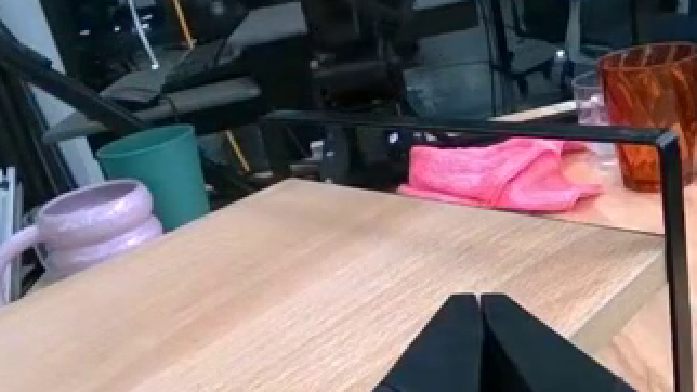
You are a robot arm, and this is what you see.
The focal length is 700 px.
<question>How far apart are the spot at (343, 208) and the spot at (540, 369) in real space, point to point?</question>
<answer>22.0 centimeters</answer>
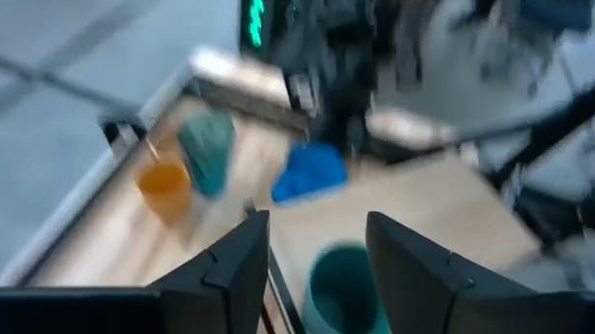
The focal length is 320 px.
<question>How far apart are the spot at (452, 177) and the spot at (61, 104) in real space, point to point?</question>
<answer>204.6 centimeters</answer>
